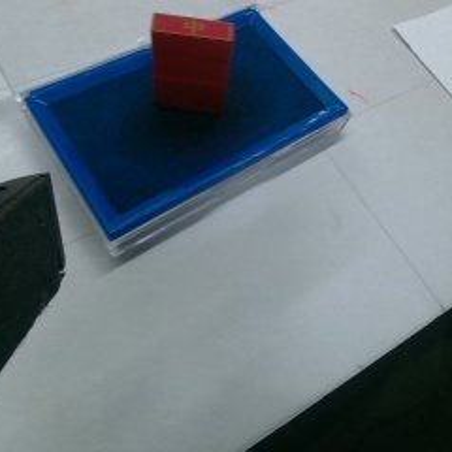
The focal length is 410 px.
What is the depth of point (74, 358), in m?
0.156
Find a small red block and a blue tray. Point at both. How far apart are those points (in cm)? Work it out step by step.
Small red block: pixel (191, 63), depth ≈ 16.8 cm
Blue tray: pixel (121, 200), depth ≈ 17.1 cm
Gap across the image ≈ 6.4 cm
Depth gap = 17.1 − 16.8 = 0.3 cm
Total distance = √(gap across the image² + depth gap²) = √(6.4² + 0.3²) = 6.4 cm
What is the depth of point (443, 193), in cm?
21.1
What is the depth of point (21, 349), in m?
0.156
